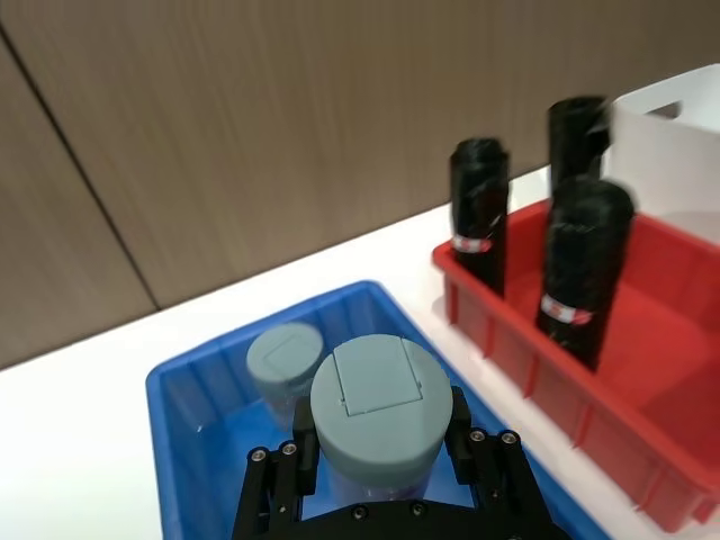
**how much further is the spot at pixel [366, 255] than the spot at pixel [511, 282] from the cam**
81 mm more distance.

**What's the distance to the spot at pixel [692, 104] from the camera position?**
Maybe 520 mm.

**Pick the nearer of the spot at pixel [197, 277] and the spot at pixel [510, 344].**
The spot at pixel [510, 344] is the nearer one.

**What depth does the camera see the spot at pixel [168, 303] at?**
That's 465 mm.

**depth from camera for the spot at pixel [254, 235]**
472 mm.

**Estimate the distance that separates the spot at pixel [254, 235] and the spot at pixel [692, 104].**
I get 532 mm.

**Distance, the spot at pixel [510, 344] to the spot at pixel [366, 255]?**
Around 220 mm, point to point.

